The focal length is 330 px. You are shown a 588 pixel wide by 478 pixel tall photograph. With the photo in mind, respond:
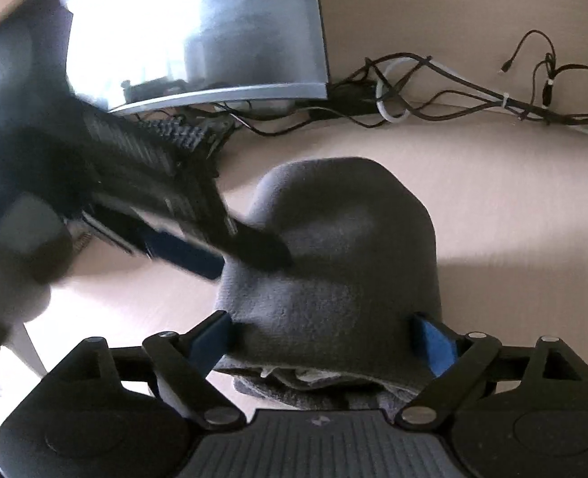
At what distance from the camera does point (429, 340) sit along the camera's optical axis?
102 millimetres

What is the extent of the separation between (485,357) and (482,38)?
0.423m

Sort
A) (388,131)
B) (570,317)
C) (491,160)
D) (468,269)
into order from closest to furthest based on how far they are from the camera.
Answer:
(570,317), (468,269), (491,160), (388,131)

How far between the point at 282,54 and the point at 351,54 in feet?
0.665

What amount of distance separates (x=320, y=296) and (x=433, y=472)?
8.0 cm

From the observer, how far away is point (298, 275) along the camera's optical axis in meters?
0.124

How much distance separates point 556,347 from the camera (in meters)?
0.068

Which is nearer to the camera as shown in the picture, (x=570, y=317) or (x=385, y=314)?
(x=385, y=314)

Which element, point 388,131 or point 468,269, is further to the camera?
point 388,131

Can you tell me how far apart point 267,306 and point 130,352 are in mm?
53

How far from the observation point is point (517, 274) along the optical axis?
0.199 metres

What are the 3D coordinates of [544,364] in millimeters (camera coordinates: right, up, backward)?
(62, -32, -62)

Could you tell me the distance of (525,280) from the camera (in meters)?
0.194

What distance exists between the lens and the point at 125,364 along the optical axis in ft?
0.258

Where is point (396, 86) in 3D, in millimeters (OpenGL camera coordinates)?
(121, 186, -363)

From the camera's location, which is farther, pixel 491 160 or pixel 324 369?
pixel 491 160

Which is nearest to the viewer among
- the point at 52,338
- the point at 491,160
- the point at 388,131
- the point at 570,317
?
the point at 570,317

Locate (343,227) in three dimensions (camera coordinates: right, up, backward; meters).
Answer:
(0.020, 0.004, -0.133)

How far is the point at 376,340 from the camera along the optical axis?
10.8 cm

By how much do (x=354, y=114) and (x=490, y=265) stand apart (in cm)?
30.8

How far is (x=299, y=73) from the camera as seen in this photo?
0.284 m

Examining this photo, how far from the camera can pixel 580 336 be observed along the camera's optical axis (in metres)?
0.149

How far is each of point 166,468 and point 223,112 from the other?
499mm
